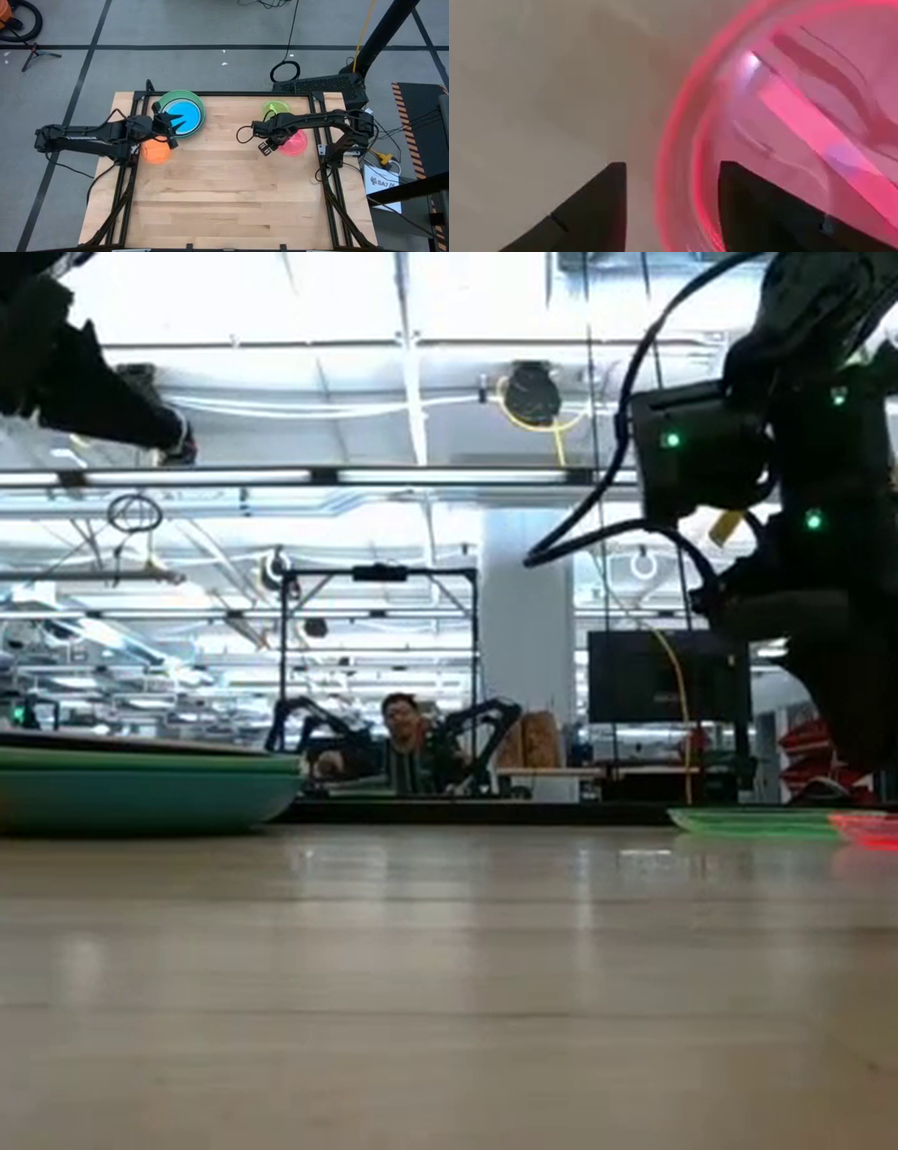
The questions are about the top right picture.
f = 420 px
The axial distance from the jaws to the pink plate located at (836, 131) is 4.3 cm.
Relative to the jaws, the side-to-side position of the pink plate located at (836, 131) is 6.4 cm right.
